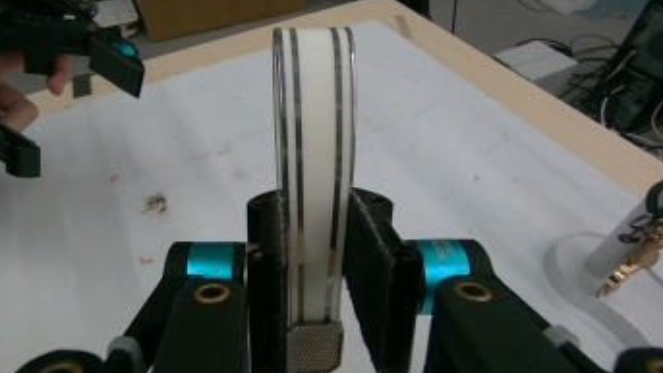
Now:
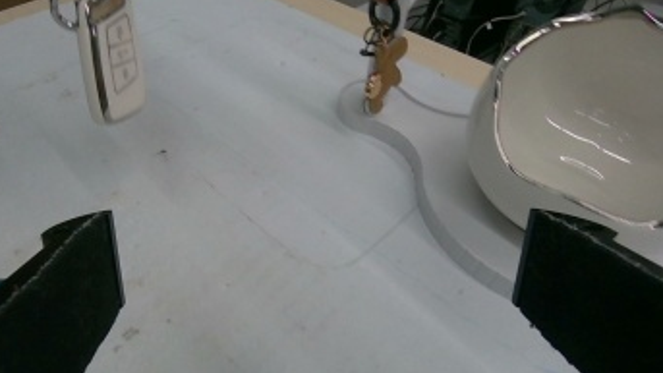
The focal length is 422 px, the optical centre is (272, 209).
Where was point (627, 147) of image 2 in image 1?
out of view
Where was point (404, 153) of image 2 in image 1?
hidden
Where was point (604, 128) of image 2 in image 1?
out of view
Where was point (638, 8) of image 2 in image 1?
out of view
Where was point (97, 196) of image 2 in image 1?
hidden
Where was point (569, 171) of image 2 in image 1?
out of view
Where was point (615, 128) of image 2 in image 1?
out of view
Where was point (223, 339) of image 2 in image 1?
out of view
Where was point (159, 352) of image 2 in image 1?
out of view
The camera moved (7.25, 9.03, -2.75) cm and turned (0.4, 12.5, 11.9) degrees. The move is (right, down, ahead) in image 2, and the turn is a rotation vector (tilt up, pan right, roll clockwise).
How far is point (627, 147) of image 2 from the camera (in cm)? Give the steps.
In image 1: out of view, so can't triangulate
Depth: about 24.8 cm
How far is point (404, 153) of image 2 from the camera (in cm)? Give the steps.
In image 1: hidden, so can't triangulate
Depth: about 31.2 cm
